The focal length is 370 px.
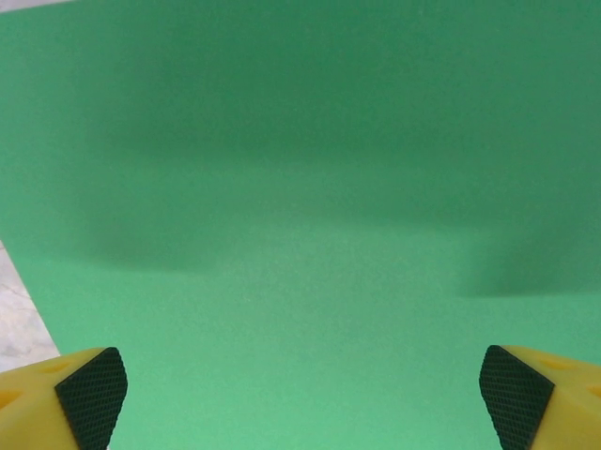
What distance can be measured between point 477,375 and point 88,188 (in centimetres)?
13.3

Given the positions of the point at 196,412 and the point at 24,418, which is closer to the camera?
the point at 24,418

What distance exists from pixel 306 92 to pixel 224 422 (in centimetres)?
12.3

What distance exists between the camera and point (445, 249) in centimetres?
10.2

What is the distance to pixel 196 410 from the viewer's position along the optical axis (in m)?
0.139

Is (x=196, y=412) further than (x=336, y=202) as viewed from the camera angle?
Yes

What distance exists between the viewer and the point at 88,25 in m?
0.085

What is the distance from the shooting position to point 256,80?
0.087 m

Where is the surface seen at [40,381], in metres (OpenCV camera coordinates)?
(-0.050, 0.031, 0.072)

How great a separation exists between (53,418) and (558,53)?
12.7 cm

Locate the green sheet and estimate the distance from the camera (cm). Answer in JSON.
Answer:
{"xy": [300, 187], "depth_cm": 9.8}

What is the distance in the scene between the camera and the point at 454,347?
0.381ft

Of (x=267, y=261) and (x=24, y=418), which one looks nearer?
(x=24, y=418)

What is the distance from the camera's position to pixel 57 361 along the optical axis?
0.269 feet

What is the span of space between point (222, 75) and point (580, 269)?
10.8cm

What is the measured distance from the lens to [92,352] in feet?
0.281

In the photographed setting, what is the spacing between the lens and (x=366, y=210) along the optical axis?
0.324 feet

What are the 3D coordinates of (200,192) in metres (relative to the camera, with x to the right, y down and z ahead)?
(-0.026, -0.009, 0.100)
